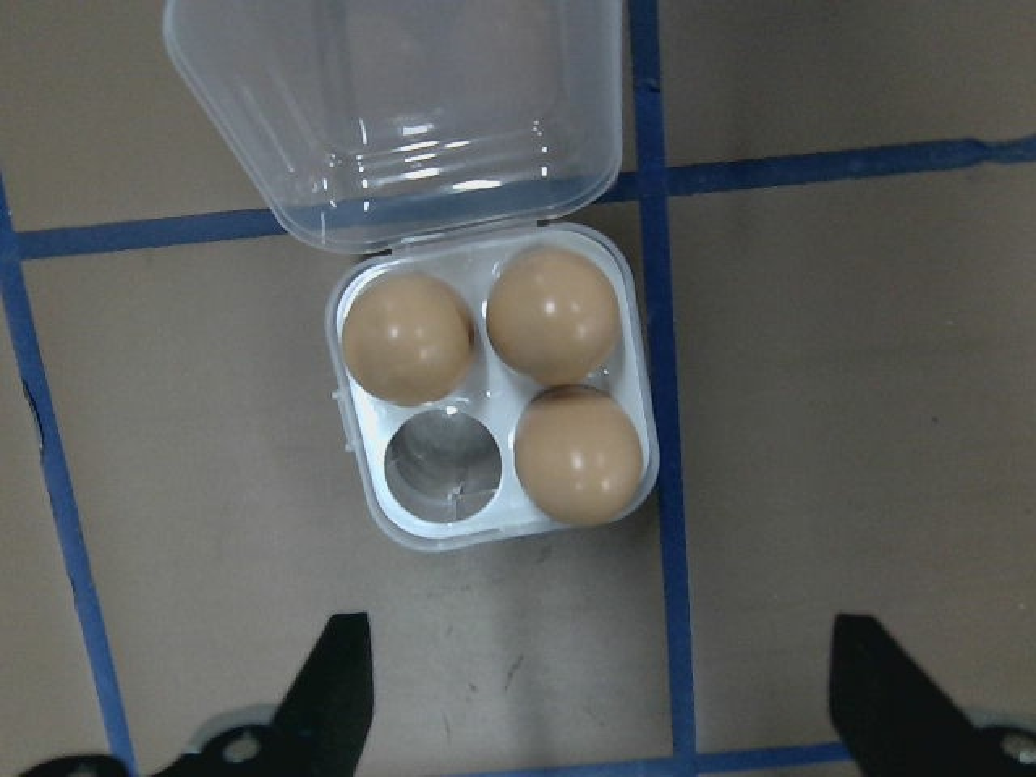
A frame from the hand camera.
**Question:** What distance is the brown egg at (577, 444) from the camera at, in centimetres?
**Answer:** 23.1 centimetres

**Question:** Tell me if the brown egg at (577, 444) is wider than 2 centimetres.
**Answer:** yes

